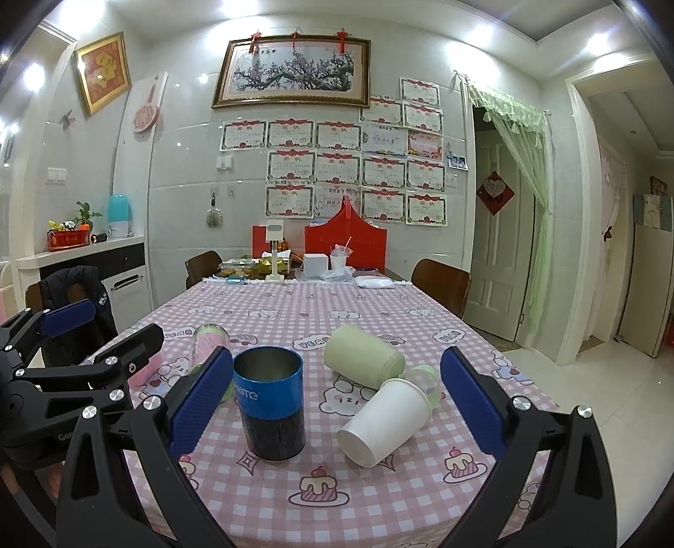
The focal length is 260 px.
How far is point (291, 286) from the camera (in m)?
0.919
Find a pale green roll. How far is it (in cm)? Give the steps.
Pixel: (365, 358)
Edge pixels: (354, 382), (376, 336)
Span in pixels = √((376 − 354)² + (382 − 336)²) = 51 px
True span ≈ 7.3 cm
Depth = focal length × true span ÷ span in pixels = 260 × 7.3 ÷ 51 = 37.2 cm
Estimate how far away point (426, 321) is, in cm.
61.8
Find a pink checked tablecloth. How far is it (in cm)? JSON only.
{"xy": [295, 321], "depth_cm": 60.9}
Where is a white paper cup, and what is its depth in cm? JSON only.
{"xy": [386, 422], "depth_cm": 21.7}
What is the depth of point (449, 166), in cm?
143.4
